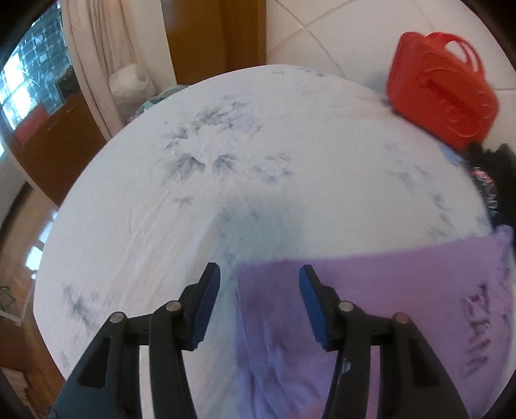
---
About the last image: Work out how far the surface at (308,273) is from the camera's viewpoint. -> 10.7 cm
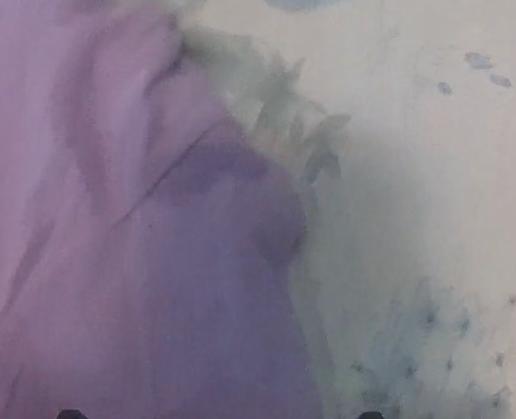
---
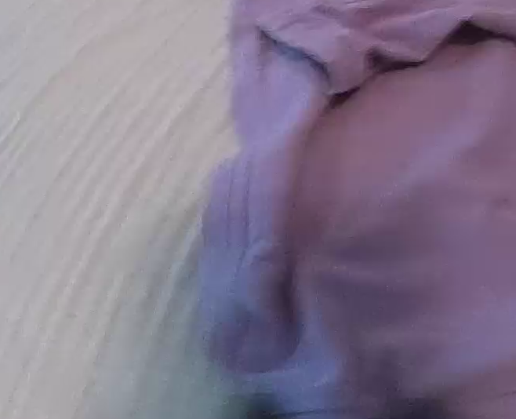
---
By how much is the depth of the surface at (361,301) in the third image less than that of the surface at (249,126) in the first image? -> 14.4 cm
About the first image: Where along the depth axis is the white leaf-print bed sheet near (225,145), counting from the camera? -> 25.3 cm
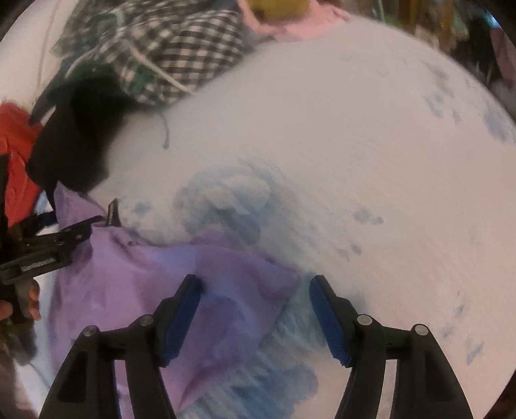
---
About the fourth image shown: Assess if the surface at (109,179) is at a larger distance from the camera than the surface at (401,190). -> yep
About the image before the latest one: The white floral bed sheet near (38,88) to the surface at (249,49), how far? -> 9.9 cm
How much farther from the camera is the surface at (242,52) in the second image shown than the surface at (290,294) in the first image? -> 2.7 cm
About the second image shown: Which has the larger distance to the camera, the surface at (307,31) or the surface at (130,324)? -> the surface at (307,31)
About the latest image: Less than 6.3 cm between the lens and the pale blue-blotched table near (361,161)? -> nope
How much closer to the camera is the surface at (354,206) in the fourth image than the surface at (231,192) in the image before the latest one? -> 2.2 cm
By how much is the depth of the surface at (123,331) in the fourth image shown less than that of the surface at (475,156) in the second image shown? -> 9.2 cm
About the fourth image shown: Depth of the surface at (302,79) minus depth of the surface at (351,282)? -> 7.5 cm
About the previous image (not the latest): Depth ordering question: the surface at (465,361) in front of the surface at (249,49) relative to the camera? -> yep
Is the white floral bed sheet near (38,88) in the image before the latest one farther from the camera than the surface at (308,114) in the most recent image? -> yep
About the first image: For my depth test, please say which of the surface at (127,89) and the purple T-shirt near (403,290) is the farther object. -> the surface at (127,89)
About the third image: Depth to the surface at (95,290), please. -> 14.8 cm
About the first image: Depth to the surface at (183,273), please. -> 16.7 cm
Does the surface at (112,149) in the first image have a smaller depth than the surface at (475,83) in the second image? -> nope
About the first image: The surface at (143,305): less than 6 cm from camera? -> nope
